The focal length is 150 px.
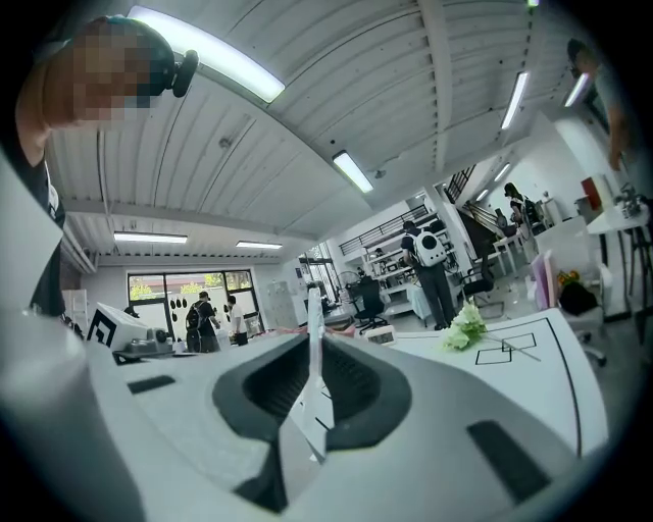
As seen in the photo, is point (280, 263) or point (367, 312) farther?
point (280, 263)

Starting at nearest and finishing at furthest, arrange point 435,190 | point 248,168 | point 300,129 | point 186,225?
point 300,129, point 248,168, point 186,225, point 435,190

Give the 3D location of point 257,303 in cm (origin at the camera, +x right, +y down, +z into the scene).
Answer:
(-188.8, 125.3, 434.9)

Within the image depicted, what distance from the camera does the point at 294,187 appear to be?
2.388 m

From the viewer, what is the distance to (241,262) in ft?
14.304

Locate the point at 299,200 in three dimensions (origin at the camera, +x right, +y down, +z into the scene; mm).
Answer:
(-401, -1145, 2765)

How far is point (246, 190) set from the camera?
2.096m

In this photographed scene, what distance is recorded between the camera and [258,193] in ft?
7.391

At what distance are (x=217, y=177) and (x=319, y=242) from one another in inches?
122.27

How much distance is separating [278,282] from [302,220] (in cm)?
227.0

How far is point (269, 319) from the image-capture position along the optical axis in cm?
439.5

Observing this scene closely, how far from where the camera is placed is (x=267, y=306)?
4444 millimetres

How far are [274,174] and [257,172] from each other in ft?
0.824

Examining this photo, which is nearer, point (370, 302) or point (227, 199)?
point (227, 199)

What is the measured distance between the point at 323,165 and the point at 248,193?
1.221 meters

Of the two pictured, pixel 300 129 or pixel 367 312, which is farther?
pixel 367 312

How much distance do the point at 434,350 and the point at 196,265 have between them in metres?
4.659

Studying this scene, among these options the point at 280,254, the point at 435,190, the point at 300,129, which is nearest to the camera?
the point at 300,129

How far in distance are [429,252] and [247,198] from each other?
9.013 feet

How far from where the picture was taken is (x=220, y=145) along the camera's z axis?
1278 millimetres

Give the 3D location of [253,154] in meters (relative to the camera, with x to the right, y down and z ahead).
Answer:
(-0.815, -1.299, 1.569)

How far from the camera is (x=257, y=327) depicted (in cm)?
438.5

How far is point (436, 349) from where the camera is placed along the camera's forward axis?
39.9 centimetres
